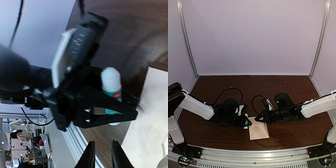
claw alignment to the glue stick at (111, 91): 1 cm right; 2 cm up
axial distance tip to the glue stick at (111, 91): 6 cm
